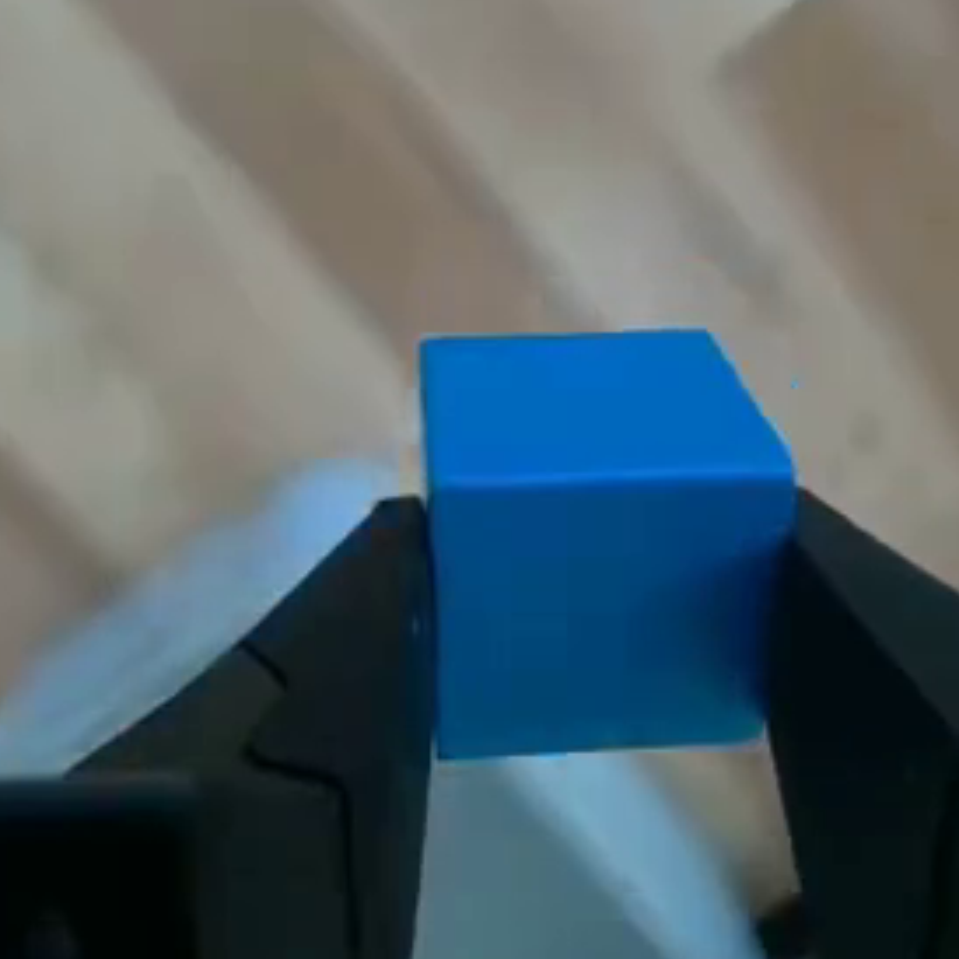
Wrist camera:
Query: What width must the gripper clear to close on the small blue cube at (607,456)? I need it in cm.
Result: My estimate is 2.9 cm.
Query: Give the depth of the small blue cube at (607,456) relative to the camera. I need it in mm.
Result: It's 95 mm away.
